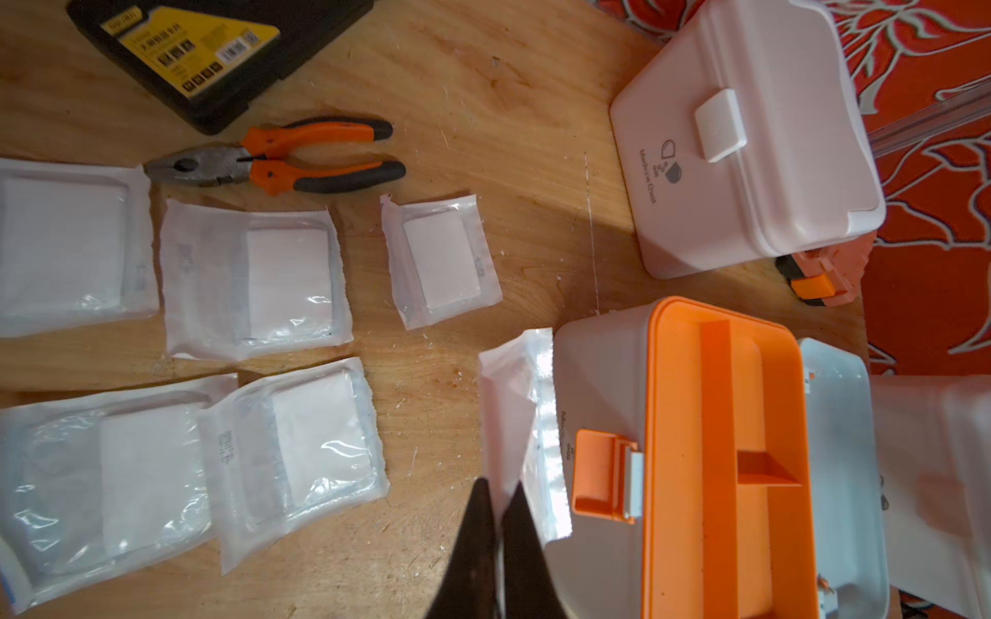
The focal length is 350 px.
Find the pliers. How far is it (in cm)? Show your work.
Pixel: (214, 164)
Opposite edges: (273, 129), (275, 194)
Apparent size = sqrt((275 - 273)^2 + (194 - 129)^2) = 65 px
Actual size: about 4.4 cm
Depth = focal length * actual size / apparent size = 350 * 4.4 / 65 = 23.7 cm
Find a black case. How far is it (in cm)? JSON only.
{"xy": [311, 22], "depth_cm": 26.1}
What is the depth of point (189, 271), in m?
0.217
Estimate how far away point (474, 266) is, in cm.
30.9
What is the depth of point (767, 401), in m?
0.283
